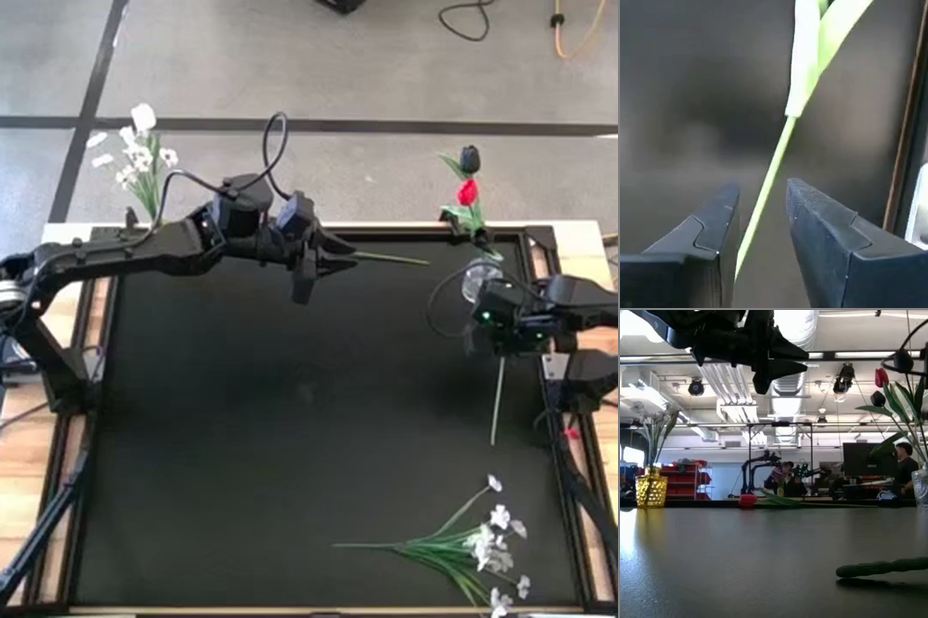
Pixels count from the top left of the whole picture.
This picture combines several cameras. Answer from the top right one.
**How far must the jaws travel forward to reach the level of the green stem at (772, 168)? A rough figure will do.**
0.06 m

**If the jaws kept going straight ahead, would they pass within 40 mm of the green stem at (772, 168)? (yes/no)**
yes

